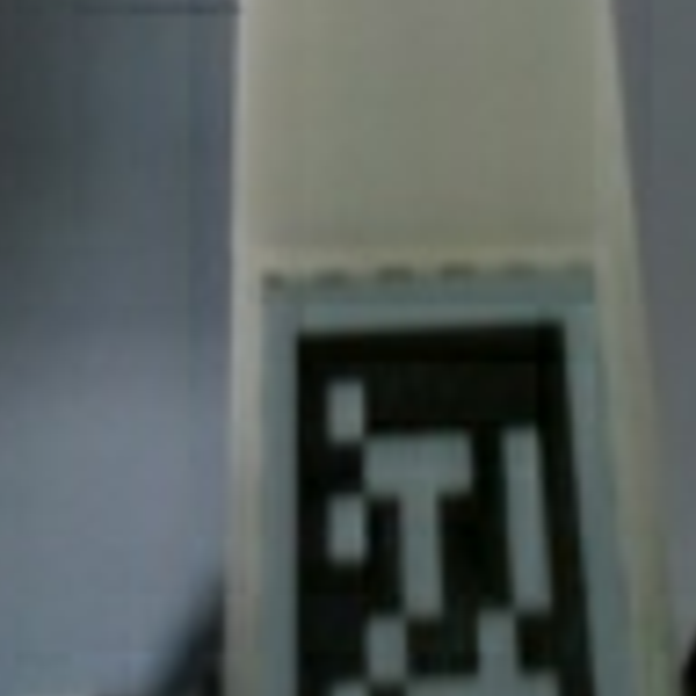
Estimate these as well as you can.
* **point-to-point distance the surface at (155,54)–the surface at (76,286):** 7 centimetres
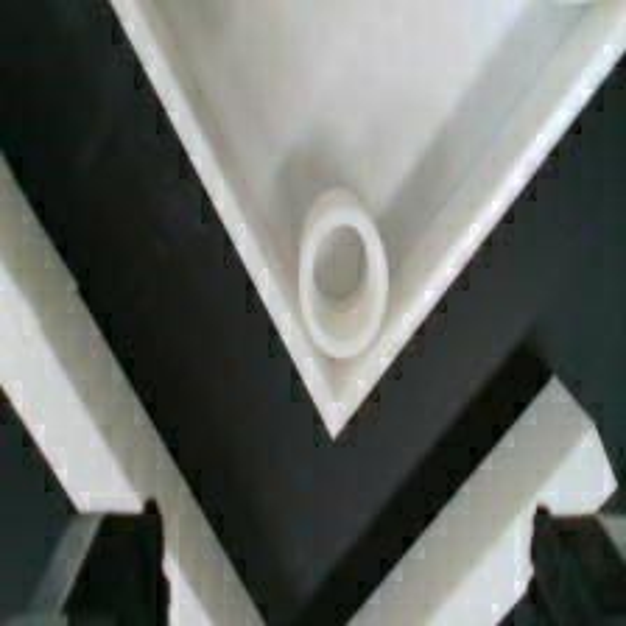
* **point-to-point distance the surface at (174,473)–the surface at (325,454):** 7 centimetres
